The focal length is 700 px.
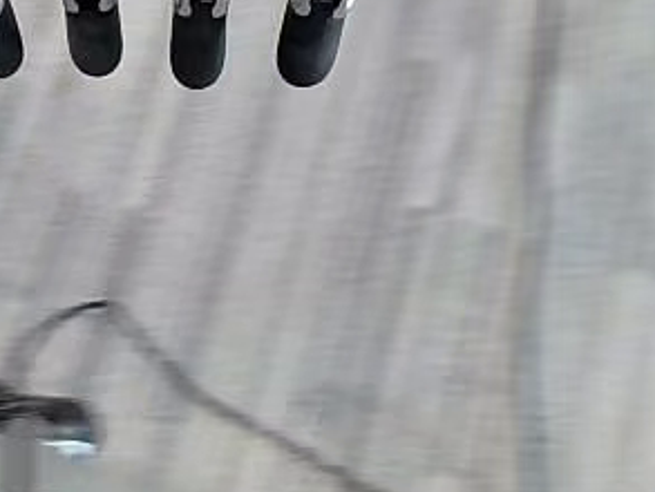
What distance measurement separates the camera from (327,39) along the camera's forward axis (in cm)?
17.9

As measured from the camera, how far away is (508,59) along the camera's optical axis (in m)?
0.700

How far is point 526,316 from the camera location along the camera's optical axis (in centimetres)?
66.9

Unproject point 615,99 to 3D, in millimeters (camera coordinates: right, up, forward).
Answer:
(248, 132, 715)

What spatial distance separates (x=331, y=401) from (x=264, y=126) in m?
0.250

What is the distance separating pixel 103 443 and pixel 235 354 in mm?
137

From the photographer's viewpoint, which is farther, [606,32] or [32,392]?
[606,32]

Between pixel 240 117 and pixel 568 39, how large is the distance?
30.8cm

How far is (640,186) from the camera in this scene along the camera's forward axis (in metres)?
0.707

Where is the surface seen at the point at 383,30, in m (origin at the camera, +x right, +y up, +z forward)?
(0.049, 0.200, 0.679)

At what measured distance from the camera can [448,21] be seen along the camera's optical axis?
0.694m

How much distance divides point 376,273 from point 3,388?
1.110 feet

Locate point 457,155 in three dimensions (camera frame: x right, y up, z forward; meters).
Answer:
(0.110, 0.082, 0.677)

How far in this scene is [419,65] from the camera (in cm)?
68.2

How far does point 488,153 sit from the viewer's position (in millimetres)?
683

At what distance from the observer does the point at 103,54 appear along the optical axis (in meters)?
0.193

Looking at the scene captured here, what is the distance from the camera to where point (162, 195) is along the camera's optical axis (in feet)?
2.007

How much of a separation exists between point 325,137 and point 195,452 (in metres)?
0.302

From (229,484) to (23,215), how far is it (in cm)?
29.2
